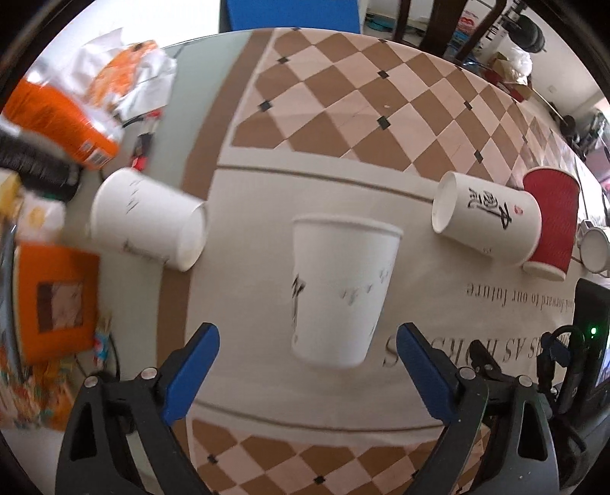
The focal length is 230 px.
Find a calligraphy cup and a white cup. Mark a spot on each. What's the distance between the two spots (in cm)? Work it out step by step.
Calligraphy cup: at (486, 217), depth ~ 13.6 cm
White cup: at (339, 289), depth ~ 12.7 cm
Difference across the image ~ 12.7 cm
Depth difference = 13.6 - 12.7 = 0.9 cm
Total distance = sqrt(difference across the image**2 + depth difference**2) = sqrt(12.7**2 + 0.9**2) = 12.7 cm
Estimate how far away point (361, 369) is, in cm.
18.3
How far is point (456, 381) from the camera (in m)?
0.06
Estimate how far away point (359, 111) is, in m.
0.20
